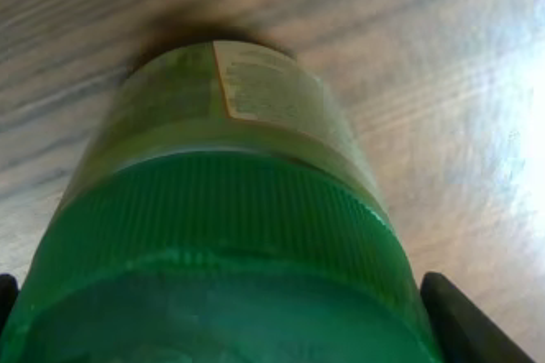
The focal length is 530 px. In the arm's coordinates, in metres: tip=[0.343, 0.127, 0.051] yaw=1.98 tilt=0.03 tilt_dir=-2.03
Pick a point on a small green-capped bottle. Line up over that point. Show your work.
Small green-capped bottle: at (243, 104)
Where the gripper would land: (218, 149)
Offset right in the picture ≈ 0.004 m
Offset up in the picture ≈ 0.033 m
Picture right, in the arm's axes = (cos(yaw), sin(yaw)) = (cos(1.98), sin(1.98)) = (-0.398, 0.917)
Picture up, in the arm's axes = (-sin(yaw), cos(yaw)) = (-0.917, -0.398)
Move = offset right × picture right + offset up × picture up = 0.004 × (-0.398, 0.917) + 0.033 × (-0.917, -0.398) = (-0.032, -0.009) m
Target = tip + move = (0.343, 0.127) + (-0.032, -0.009) = (0.311, 0.118) m
Distance to move = √((-0.032)² + (-0.009)²) = 0.033 m
Already lined up (within 0.02 m)? 0.033 ≥ 0.02, so no
